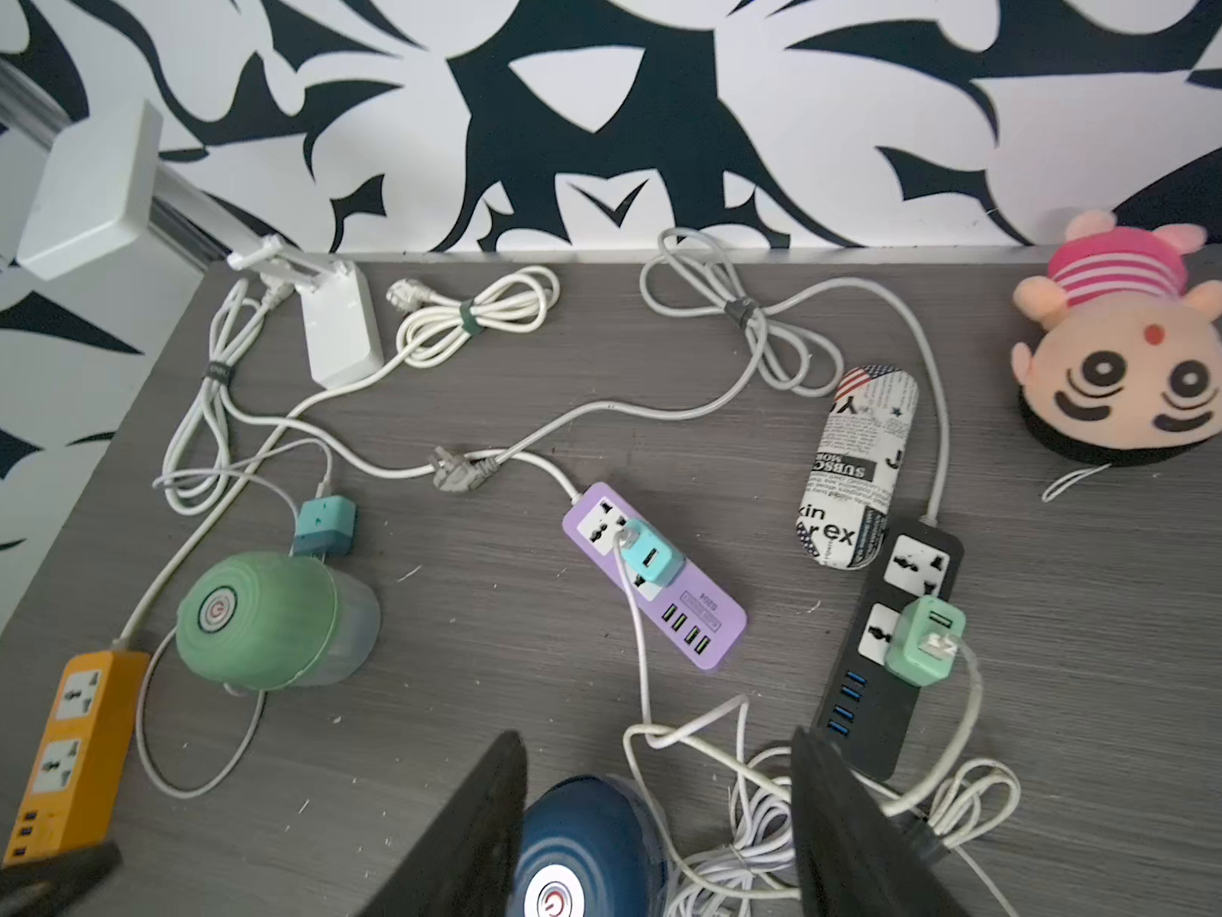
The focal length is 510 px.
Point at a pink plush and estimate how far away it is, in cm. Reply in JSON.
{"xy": [1128, 382], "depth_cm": 32.2}
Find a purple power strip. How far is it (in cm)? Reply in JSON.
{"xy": [700, 606], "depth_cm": 36.3}
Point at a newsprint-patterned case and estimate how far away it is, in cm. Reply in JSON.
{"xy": [860, 468], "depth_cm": 37.4}
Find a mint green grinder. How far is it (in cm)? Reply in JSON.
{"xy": [260, 618], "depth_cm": 33.3}
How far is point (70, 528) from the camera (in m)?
0.539
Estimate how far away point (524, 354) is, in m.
0.521
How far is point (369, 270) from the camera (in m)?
0.605
